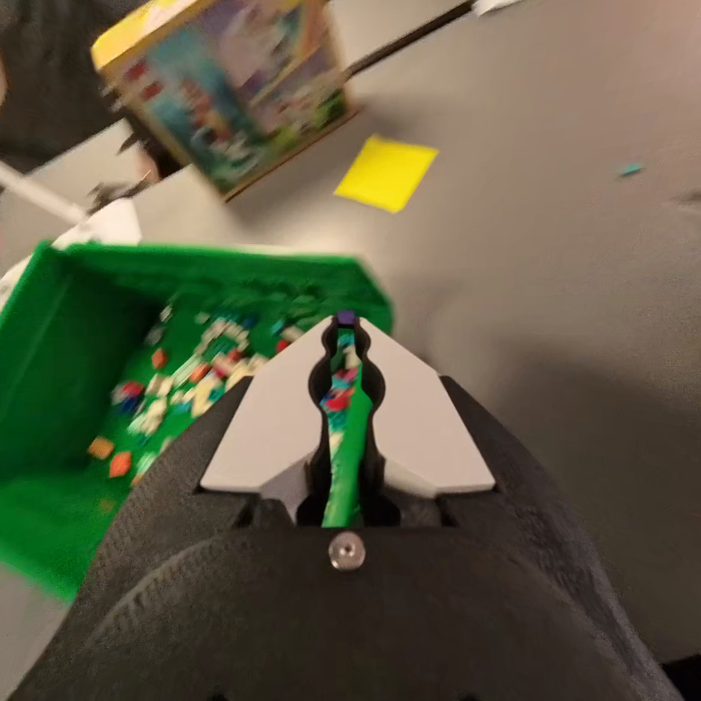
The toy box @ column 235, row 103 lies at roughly 281 mm from the camera.
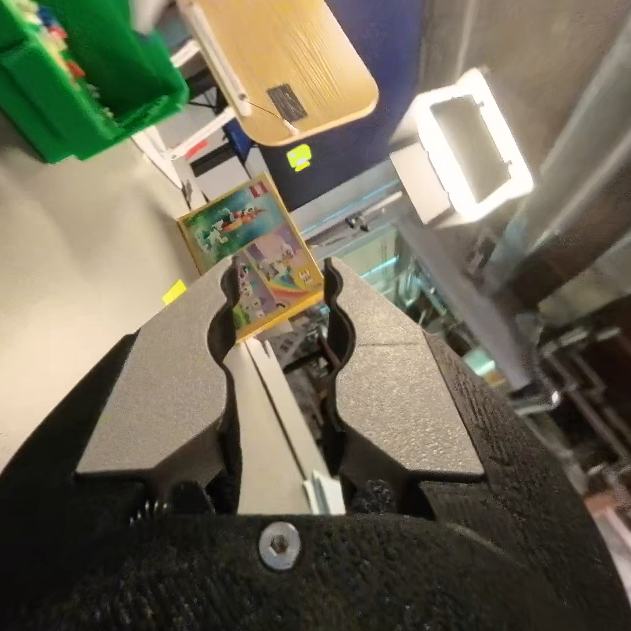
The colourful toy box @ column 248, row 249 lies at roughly 472 mm from the camera.
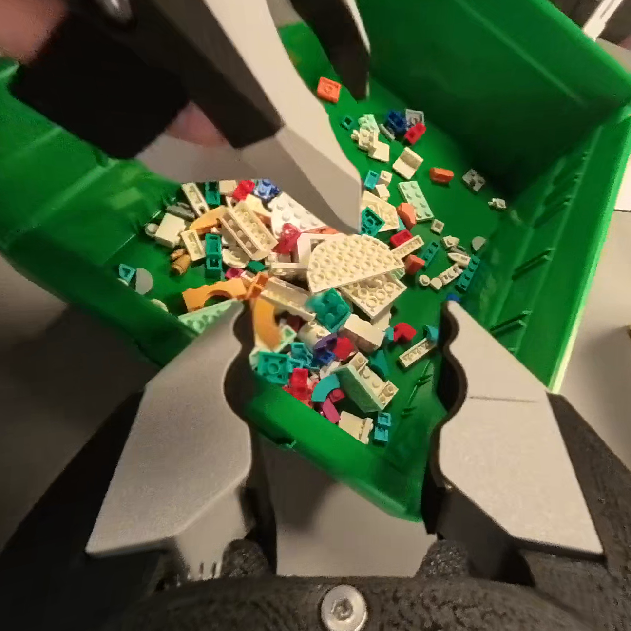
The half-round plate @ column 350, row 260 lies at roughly 233 mm from the camera.
